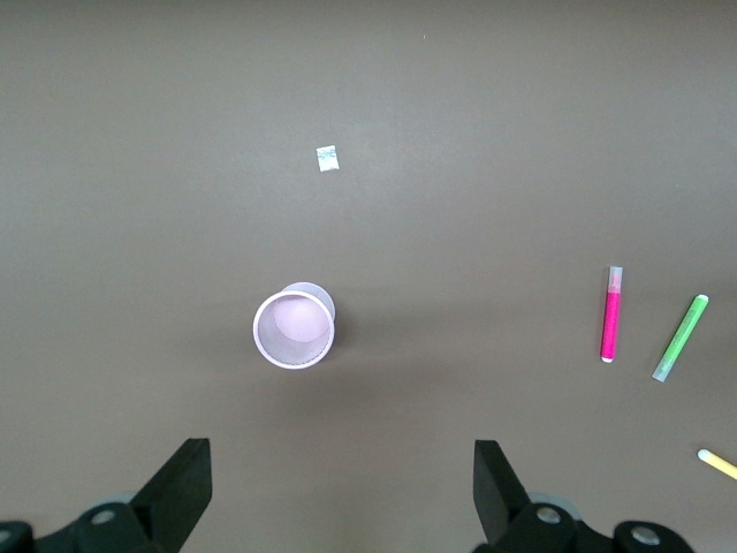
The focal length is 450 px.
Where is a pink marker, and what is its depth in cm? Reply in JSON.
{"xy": [615, 271], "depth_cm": 60.0}
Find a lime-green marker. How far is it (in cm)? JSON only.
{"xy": [699, 302], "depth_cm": 60.2}
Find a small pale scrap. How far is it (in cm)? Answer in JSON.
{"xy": [326, 154], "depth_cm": 57.1}
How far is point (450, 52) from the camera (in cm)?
55.9
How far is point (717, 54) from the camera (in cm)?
56.9
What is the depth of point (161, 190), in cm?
57.1
